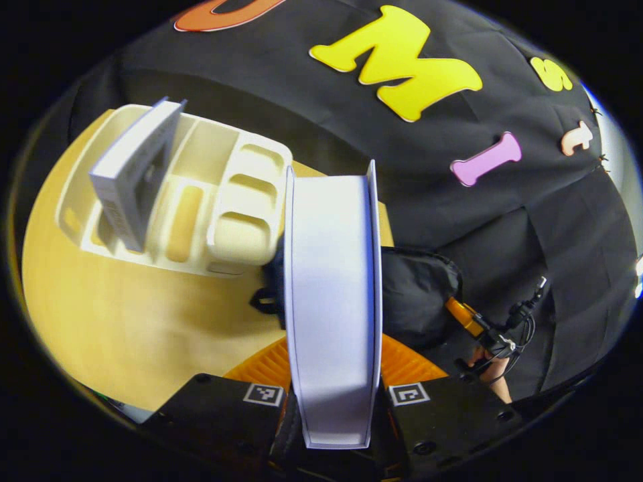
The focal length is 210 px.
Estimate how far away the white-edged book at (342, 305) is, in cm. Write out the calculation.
True size ≈ 4.1 cm
Opposite edges: (283, 306), (381, 305)
Apparent size = √((381 − 283)² + (306 − 305)²) = 98 px
Distance = focal length × true size / apparent size = 210 × 4.1 / 98 = 8.8 cm
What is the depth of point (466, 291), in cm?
95.9
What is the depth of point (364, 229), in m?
0.090
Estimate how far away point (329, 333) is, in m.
0.082
